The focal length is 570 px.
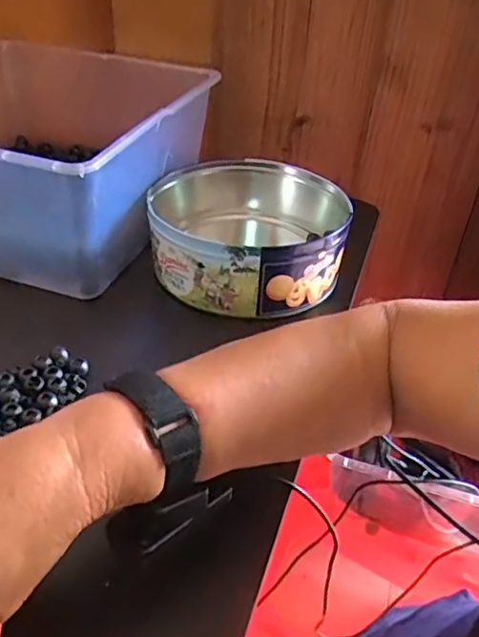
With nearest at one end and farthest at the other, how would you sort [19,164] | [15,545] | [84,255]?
[15,545]
[19,164]
[84,255]

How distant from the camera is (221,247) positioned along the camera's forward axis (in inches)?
18.89

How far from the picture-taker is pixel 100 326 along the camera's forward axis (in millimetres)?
532

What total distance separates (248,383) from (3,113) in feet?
1.953

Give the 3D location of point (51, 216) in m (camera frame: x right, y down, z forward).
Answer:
(-0.156, -0.084, 0.468)

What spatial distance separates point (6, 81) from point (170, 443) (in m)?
0.600

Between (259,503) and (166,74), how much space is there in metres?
0.505

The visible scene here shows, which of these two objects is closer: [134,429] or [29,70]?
[134,429]

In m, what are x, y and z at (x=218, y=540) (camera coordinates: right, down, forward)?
(-0.013, 0.142, 0.368)

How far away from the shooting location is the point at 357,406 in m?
0.333

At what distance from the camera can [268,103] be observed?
735 millimetres

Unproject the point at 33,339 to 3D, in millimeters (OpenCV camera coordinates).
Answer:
(-189, 20, 524)

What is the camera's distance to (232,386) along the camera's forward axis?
0.310m

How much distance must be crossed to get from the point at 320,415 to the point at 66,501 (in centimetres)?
14.3

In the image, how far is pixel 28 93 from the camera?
2.318 ft

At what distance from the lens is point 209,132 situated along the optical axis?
2.543 feet

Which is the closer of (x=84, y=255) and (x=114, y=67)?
(x=84, y=255)

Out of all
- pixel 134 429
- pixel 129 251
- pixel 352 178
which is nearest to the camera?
pixel 134 429

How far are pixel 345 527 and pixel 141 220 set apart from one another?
42.3 cm

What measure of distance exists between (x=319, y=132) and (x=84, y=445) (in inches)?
24.33

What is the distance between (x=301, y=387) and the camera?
31.5cm

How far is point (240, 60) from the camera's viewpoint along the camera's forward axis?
0.706 meters
